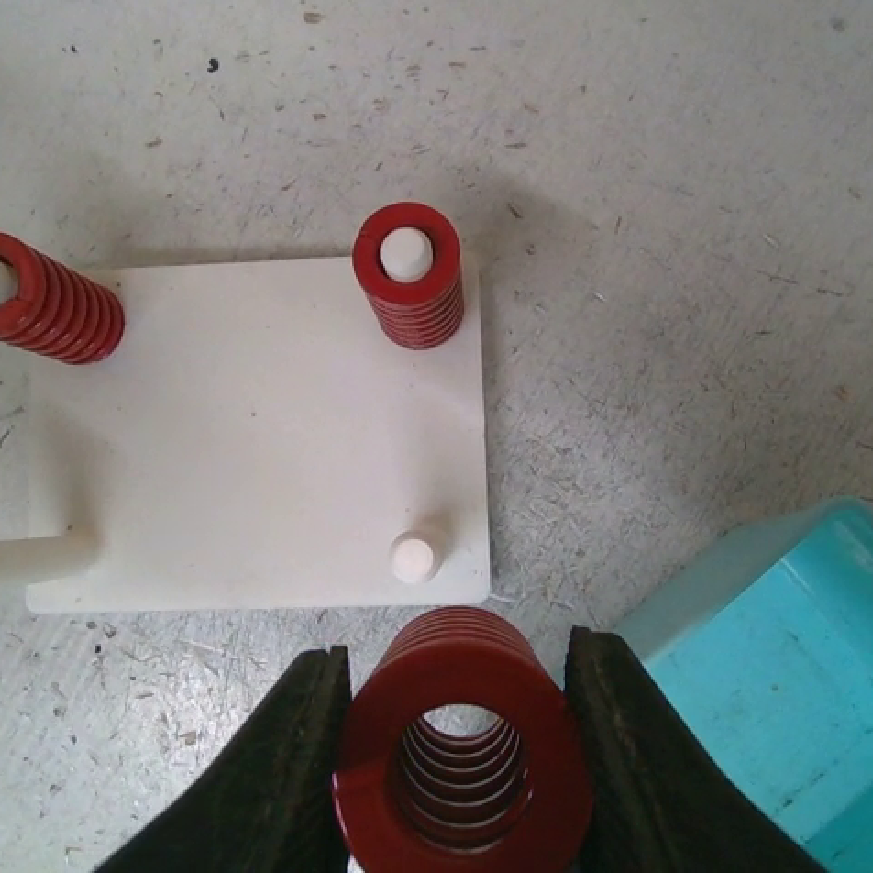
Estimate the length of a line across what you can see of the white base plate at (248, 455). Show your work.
Actual size ≈ 15.7 cm
Edge pixels: (32, 439), (483, 429)
Size in the image = √((483 - 32)² + (439 - 429)²) = 451 px
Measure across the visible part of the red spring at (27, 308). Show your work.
Actual size ≈ 2.6 cm
Edge pixels: (16, 343), (45, 256)
Size in the image = √((45 - 16)² + (343 - 256)²) = 92 px
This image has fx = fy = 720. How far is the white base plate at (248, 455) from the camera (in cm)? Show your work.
Depth = focal length × actual size / size in the image = 720 × 15.7 / 451 = 25.1 cm
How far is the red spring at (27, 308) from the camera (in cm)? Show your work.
Depth = focal length × actual size / size in the image = 720 × 2.6 / 92 = 20.3 cm
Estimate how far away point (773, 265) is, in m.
0.253
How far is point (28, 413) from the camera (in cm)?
24.9
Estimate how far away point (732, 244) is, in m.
0.255
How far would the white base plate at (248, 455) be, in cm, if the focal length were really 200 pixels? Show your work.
Depth = focal length × actual size / size in the image = 200 × 15.7 / 451 = 7.0 cm
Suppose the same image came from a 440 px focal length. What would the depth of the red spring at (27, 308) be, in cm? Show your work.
Depth = focal length × actual size / size in the image = 440 × 2.6 / 92 = 12.4 cm
